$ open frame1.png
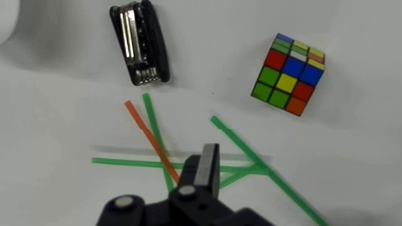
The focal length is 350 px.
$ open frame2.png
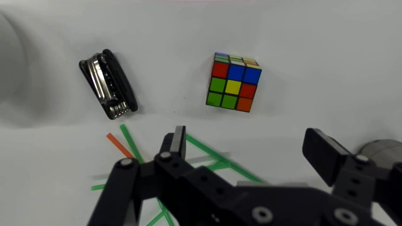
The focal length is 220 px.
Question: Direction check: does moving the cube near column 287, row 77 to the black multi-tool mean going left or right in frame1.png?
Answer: Left

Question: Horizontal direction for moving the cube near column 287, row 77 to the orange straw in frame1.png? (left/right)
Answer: Left

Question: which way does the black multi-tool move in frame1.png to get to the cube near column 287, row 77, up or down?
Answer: Down

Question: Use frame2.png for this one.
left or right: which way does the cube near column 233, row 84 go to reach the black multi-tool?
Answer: Left

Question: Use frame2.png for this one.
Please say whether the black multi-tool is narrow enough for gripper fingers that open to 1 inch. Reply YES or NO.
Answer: NO

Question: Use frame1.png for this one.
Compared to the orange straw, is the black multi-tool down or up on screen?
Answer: Up

